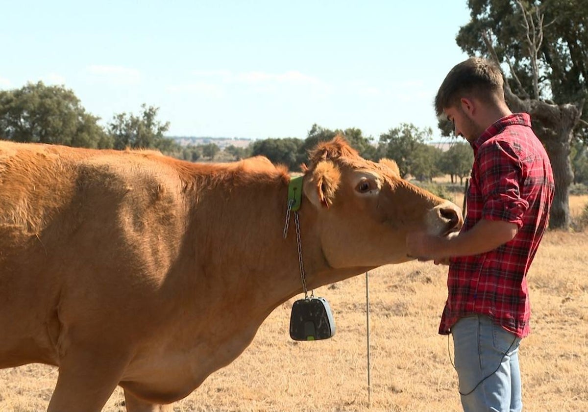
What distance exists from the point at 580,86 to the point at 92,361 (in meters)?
26.0

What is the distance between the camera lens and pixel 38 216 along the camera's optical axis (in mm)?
4199

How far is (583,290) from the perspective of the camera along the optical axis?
11.9 metres

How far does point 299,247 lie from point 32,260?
1632mm

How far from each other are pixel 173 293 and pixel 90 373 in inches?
25.9

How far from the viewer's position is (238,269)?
4.59 meters

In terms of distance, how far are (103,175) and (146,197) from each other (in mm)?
307

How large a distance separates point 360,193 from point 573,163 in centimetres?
7538

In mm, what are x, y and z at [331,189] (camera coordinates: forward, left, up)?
(4398, -238, 106)

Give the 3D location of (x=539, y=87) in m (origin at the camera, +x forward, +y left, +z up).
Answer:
(26.97, -9.41, 4.56)

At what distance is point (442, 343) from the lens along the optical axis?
342 inches

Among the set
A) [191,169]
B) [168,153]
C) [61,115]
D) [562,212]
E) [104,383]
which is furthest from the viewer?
[168,153]

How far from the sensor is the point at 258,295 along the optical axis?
463 centimetres

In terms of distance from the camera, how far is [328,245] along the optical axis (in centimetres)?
456

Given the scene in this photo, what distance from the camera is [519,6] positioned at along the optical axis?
25562 mm

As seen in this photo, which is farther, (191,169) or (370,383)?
(370,383)

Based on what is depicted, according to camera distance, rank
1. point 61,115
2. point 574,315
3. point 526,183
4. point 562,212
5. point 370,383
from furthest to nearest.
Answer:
point 61,115
point 562,212
point 574,315
point 370,383
point 526,183

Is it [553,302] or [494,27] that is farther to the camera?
[494,27]

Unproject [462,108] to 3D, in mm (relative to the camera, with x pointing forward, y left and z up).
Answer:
(3572, -858, 494)

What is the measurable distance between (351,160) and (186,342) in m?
1.56

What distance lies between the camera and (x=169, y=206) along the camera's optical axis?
4.46 m

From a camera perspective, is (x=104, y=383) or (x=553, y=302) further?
(x=553, y=302)

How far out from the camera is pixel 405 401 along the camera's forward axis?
6660 millimetres
